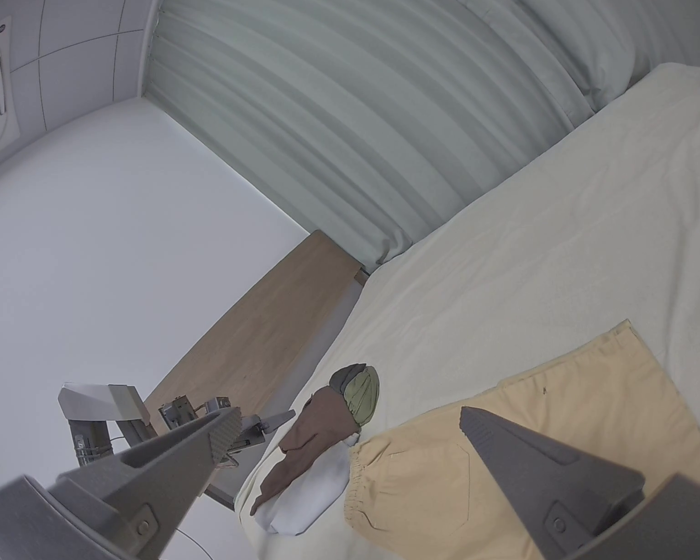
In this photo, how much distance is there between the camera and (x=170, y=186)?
118.5cm

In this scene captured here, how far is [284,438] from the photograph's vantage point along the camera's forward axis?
58.8 centimetres

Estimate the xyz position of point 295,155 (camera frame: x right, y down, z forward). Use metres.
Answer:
(-0.313, -0.723, 1.273)

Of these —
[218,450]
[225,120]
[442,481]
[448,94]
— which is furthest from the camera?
[225,120]

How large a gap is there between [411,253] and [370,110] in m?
0.740

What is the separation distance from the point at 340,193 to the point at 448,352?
1.120 metres

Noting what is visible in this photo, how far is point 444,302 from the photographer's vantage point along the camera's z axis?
0.622 m

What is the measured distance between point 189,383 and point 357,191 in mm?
1256

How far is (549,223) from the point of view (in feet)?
1.520

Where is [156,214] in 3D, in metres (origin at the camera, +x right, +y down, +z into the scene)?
(-1.071, -0.378, 1.074)

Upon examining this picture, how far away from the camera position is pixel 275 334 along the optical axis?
1083mm

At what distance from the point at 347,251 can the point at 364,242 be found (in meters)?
0.129

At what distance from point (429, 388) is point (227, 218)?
1.383 m

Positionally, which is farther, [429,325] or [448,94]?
[448,94]

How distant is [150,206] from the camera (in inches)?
42.12

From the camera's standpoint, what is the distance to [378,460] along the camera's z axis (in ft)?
1.086

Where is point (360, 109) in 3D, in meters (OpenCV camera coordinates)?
(0.048, -0.816, 0.997)

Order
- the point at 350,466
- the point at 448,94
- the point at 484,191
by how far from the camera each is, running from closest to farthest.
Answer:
1. the point at 350,466
2. the point at 448,94
3. the point at 484,191

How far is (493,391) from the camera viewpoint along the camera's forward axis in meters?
0.262

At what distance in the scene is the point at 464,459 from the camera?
239mm

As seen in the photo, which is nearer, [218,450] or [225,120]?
[218,450]

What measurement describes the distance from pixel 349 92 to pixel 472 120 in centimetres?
57.9

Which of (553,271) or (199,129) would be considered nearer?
(553,271)
